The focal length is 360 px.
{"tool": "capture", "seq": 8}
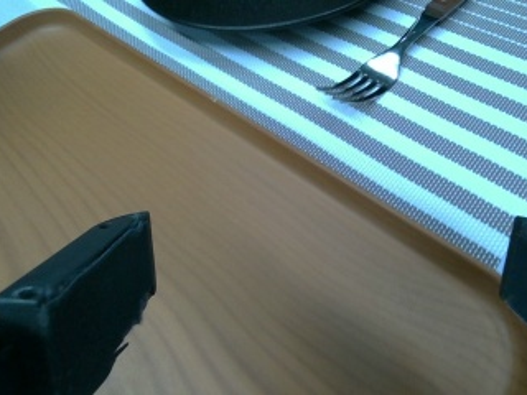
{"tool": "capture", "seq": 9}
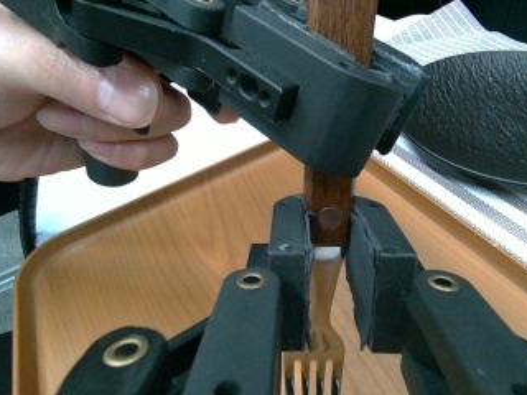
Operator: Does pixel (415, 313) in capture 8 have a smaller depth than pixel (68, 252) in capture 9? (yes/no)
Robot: yes
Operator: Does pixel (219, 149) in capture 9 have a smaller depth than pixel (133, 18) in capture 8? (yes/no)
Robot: no
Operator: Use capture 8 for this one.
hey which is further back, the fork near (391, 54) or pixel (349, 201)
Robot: the fork near (391, 54)
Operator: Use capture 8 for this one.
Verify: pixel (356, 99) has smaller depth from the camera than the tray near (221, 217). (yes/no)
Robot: no
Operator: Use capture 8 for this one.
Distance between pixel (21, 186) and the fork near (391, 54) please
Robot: about 0.227 m
